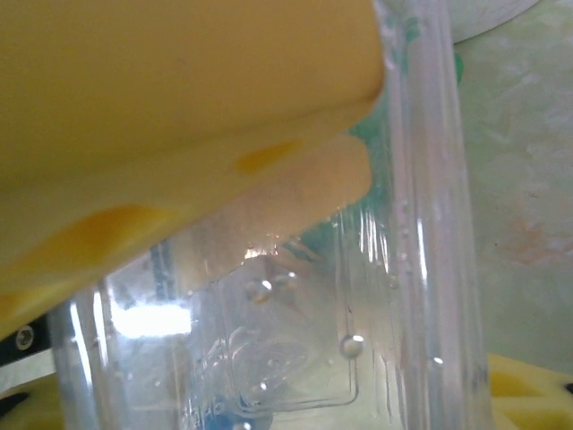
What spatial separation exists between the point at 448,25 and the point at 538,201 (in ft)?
0.43

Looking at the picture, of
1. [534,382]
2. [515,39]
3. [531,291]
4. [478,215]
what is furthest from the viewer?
[515,39]

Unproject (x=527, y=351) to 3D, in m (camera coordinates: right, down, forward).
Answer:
(0.116, 0.066, 0.167)

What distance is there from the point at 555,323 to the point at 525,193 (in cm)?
7.1

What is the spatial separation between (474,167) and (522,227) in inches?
1.81

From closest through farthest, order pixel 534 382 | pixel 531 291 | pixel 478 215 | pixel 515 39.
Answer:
pixel 534 382, pixel 531 291, pixel 478 215, pixel 515 39

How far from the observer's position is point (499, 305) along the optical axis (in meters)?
0.18

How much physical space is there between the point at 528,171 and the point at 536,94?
0.179 ft

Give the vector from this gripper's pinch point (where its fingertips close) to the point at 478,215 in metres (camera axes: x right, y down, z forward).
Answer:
(0.109, -0.037, 0.109)

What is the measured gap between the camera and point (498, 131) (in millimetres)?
216

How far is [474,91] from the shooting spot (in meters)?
0.23

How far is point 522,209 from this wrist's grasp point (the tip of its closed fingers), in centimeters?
16.7

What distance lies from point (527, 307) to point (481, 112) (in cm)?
12.5

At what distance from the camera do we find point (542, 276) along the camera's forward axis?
0.18 meters

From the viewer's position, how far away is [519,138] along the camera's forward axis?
0.683 feet

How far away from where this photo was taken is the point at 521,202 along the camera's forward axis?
19.4cm

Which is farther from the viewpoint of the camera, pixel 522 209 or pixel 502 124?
pixel 502 124

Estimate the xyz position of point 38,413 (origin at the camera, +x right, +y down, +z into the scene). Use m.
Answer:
(-0.043, 0.034, 0.060)

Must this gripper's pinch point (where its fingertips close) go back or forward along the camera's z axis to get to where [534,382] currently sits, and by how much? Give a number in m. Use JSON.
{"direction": "back", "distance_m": 0.029}

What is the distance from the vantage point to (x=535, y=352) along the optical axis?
165mm

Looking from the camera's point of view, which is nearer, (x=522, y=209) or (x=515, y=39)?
(x=522, y=209)

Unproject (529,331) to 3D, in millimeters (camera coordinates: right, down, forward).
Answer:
(118, 57, 169)

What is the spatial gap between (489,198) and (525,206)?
0.061ft

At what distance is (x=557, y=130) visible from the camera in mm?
200

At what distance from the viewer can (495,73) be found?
232mm
